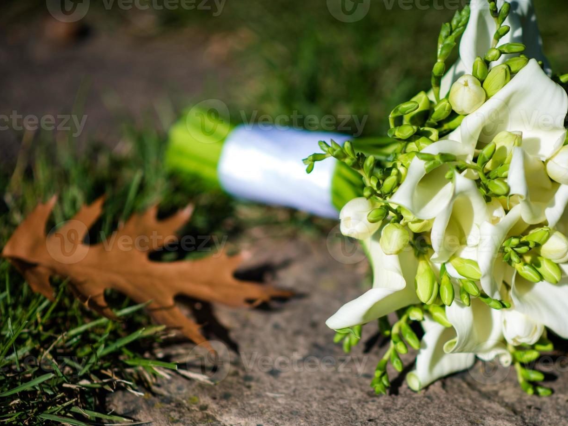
In this picture, how far from the camera is the white ribbon wrap, in centimetres? Answer in a sentence. Answer: The white ribbon wrap sits about 48 centimeters away.
Relative to the camera, is the white calla lily seen at column 520, row 113 nearer than the dry brown oak leaf? (Y/N) Answer: Y
How far do you reckon the white ribbon wrap seen at column 278, row 167 is from the dry brown oak leaf seen at column 127, row 266, in centimetres? Answer in a sentence. Answer: That's roughly 12 centimeters.
Guess how far the point at column 284, row 355 is from the lens. In centimetres, please. Tell me briefly. Answer: Close to 42 centimeters.
Range to the point at column 162, row 272, in centimetres? Tell me briefly. Answer: Estimated at 42 centimeters.
What is the distance between the camera and the point at column 167, row 341, in centimetres? Tell me briefly. Answer: Around 42 centimeters.
Quick one: depth of the point at column 356, row 5, in centimetres? Tell me briefly. Answer: Maybe 71 centimeters.
